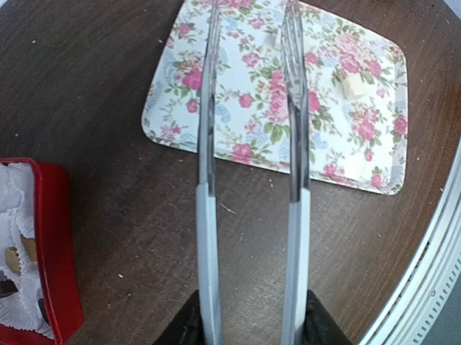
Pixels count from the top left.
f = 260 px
To bring the red box seen at 51,181 to the floral tray seen at 359,136, is the motion to the right or to the left in the image?
a. right
b. left
-> a. right
What is the depth of the floral tray seen at 359,136 relative to the red box seen at 51,181, as seen from the camera: closer or farther?
a. farther
b. closer
-> a. farther
